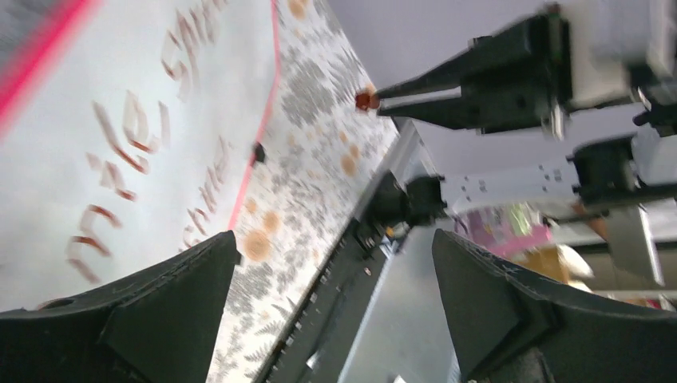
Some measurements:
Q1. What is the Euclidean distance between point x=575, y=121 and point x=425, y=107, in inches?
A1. approx. 26.1in

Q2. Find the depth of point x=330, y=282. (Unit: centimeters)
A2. approx. 55.3cm

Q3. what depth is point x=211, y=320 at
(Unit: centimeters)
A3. approx. 12.0cm

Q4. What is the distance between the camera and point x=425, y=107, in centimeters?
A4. approx. 25.8cm

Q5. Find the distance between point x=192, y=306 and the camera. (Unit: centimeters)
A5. approx. 10.4cm

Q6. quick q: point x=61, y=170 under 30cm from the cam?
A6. yes

